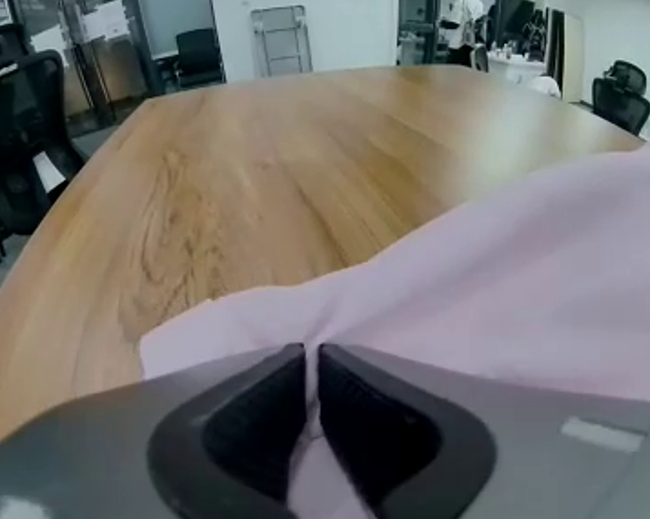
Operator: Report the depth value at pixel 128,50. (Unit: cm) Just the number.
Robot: 226.6
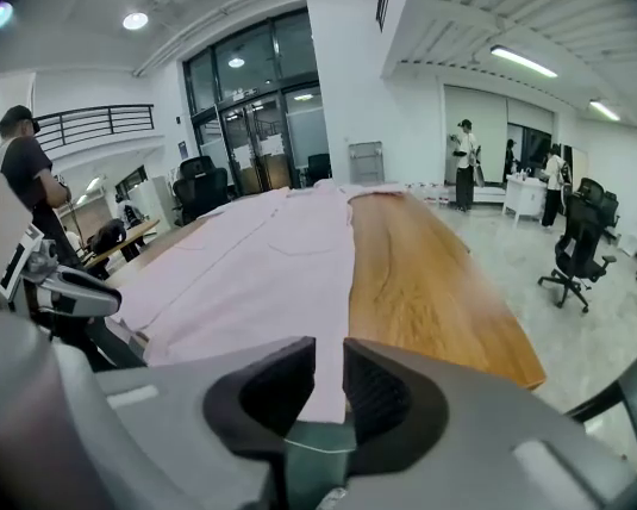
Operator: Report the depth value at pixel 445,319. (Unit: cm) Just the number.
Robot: 17.4
